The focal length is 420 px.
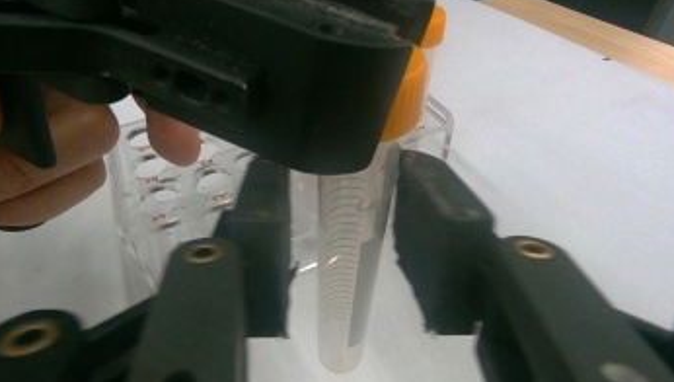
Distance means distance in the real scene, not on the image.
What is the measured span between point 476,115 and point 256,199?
27.3 centimetres

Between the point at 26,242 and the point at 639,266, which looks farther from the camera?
the point at 26,242

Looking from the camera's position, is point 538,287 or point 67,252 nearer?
point 538,287

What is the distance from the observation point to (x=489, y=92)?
13.45 inches

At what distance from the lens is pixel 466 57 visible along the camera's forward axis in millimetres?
383

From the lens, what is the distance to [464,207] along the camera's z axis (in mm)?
79

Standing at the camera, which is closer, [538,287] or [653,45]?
[538,287]

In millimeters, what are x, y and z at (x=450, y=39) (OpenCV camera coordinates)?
(108, -143, 408)

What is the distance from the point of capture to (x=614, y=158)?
281 mm

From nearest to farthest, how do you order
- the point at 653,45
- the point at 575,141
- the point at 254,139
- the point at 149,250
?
the point at 254,139
the point at 149,250
the point at 575,141
the point at 653,45

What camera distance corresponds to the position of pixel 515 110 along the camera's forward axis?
0.324 meters

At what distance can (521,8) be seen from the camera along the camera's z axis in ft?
1.626

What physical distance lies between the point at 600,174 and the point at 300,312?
0.205m

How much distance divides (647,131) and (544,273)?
0.296 m

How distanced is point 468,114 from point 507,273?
0.888ft

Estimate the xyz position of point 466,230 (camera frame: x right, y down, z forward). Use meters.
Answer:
(0.023, 0.007, 0.077)

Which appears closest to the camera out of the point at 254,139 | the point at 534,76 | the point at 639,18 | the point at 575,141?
the point at 254,139

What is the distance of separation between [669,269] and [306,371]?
18.8cm

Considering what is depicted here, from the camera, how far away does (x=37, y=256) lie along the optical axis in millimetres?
240

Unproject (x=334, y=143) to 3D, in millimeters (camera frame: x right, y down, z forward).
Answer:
(0, -6, 53)

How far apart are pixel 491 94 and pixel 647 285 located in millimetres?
177

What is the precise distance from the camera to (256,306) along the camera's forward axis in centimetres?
8.0

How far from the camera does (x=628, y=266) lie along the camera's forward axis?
0.734 feet
